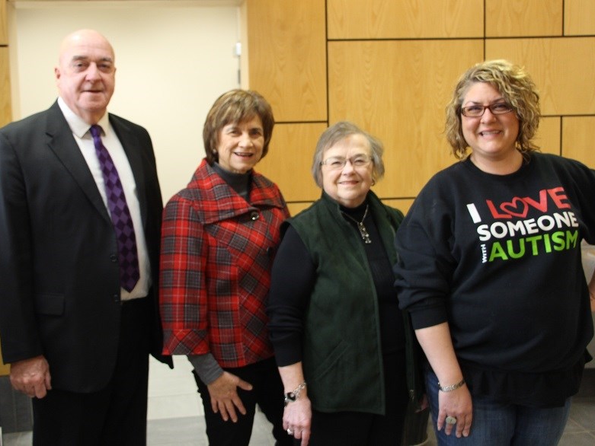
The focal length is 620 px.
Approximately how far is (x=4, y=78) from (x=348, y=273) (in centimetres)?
244

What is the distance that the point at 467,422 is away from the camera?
1677mm

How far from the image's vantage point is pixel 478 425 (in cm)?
168

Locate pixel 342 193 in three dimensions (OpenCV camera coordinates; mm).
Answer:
(138, -90, 1909)

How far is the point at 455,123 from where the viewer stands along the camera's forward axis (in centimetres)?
173

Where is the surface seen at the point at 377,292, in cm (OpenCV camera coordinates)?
(24, 21, 184)

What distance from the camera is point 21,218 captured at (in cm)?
183

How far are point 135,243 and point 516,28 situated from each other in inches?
107

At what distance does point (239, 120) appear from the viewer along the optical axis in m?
2.02

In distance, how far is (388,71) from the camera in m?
3.59

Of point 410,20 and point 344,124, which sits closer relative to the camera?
point 344,124

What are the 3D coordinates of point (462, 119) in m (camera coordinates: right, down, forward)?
(0.45, -0.28, 1.70)

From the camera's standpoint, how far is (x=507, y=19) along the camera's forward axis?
363 cm

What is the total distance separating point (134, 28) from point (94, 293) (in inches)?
161

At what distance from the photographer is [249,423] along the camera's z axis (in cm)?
204

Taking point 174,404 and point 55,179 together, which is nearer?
point 55,179

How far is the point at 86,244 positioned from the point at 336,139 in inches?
32.6

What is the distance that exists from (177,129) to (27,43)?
1422 millimetres

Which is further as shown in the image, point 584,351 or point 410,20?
point 410,20

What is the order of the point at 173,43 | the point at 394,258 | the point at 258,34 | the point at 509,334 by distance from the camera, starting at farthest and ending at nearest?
the point at 173,43
the point at 258,34
the point at 394,258
the point at 509,334

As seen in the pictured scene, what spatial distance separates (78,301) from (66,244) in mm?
174

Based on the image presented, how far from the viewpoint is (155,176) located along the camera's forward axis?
2.19 meters

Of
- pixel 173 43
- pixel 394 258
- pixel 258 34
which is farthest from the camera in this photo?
pixel 173 43
